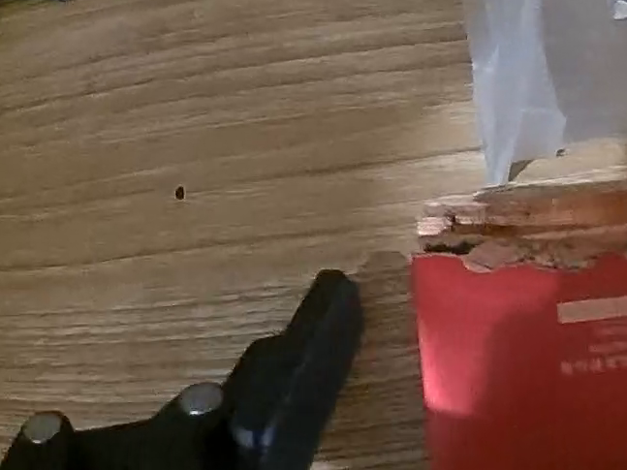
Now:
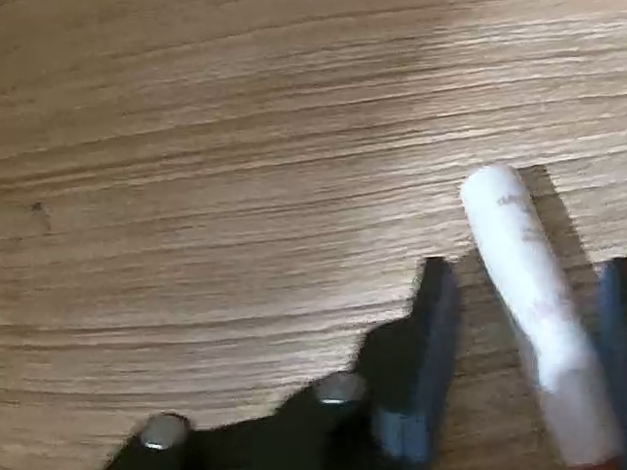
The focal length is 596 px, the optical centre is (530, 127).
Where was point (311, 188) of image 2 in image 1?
out of view
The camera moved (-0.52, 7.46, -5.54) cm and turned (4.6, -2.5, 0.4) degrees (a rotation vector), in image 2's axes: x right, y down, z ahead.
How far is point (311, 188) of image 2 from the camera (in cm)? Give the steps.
Same point in image 1: out of view, so can't triangulate
Depth ≈ 14.5 cm
